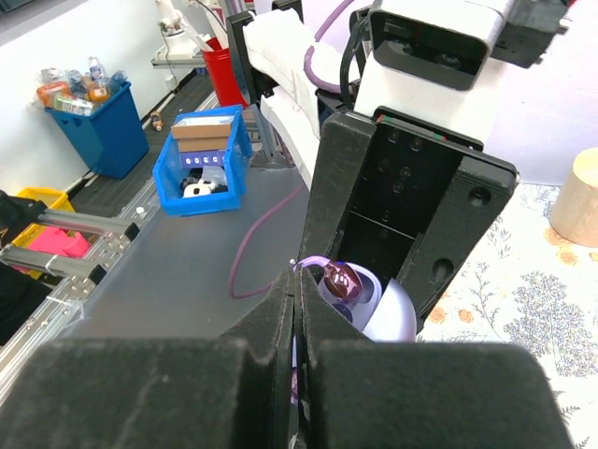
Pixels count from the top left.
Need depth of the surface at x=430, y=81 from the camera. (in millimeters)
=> Maybe 151 mm.
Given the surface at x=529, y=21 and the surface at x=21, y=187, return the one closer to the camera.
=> Closer: the surface at x=529, y=21
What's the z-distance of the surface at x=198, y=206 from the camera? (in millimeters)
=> It's 715 mm away.
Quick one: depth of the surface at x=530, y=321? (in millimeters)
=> Maybe 486 mm.
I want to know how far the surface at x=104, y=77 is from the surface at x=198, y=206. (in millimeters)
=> Approximately 1802 mm.
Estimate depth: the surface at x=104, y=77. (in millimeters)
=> Looks like 2048 mm.
